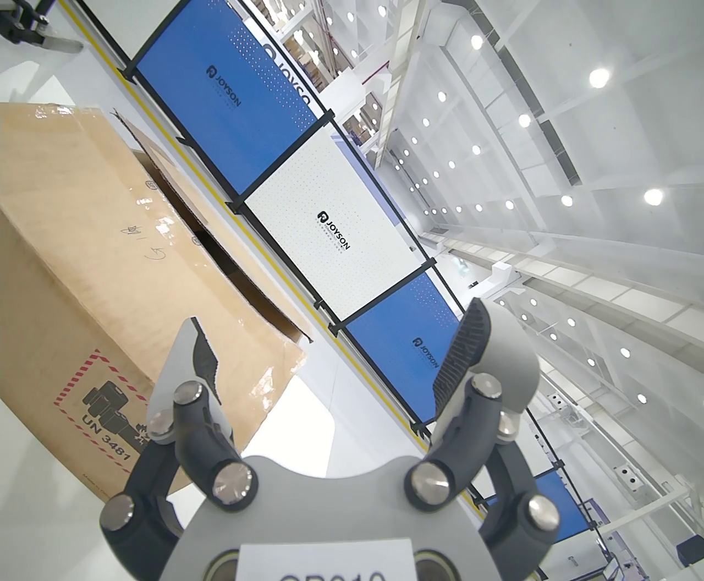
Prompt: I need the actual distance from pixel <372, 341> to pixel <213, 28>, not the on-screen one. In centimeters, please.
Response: The Euclidean distance from pixel <372, 341> to pixel <213, 28> measures 302.2 centimeters.

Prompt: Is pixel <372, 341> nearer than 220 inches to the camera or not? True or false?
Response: True

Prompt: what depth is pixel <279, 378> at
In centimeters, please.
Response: The estimated depth of pixel <279, 378> from the camera is 24.9 centimeters.

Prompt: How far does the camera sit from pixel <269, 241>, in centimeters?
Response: The estimated depth of pixel <269, 241> from the camera is 247.8 centimeters.

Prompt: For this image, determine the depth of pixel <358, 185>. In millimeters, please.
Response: Looking through the camera, pixel <358, 185> is about 2216 millimeters away.

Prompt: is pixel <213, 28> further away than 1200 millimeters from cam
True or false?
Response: True

